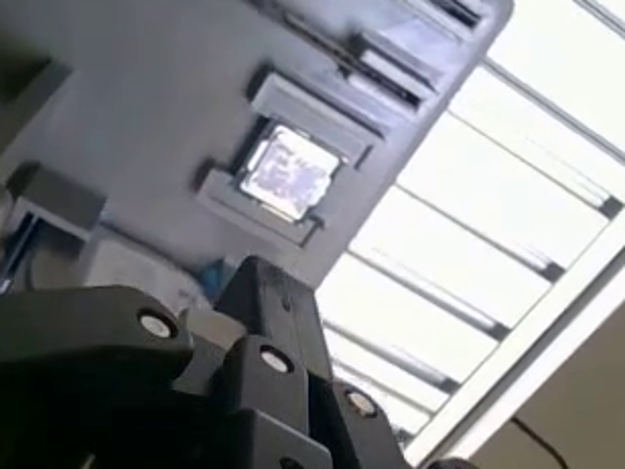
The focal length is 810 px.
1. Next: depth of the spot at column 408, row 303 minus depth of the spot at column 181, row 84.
The additional distance from the camera to the spot at column 408, row 303, beyond the spot at column 181, row 84, is 6.2 centimetres.
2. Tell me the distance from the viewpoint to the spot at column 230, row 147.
The camera's distance to the spot at column 230, row 147 comes out to 35.1 centimetres.
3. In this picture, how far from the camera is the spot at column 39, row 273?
The distance from the camera to the spot at column 39, row 273 is 30.2 centimetres.
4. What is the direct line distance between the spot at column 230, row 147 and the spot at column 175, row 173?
Between the spot at column 230, row 147 and the spot at column 175, row 173, the distance is 2.7 centimetres.
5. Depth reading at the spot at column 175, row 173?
Measured from the camera, the spot at column 175, row 173 is 35.4 centimetres away.
